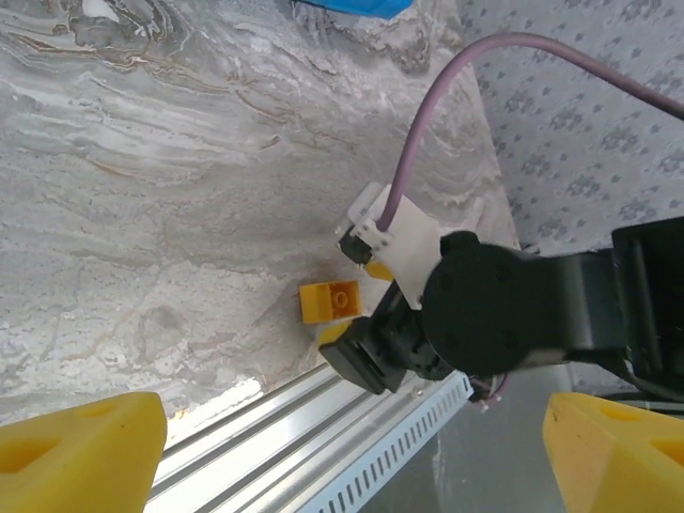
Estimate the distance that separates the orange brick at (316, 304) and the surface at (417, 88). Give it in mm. 355
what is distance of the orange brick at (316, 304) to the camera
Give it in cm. 34.8
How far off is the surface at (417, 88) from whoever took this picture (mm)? 555
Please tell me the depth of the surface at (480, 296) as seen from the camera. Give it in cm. 17.7
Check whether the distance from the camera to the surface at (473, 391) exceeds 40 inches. no
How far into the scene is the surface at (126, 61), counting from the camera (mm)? 285
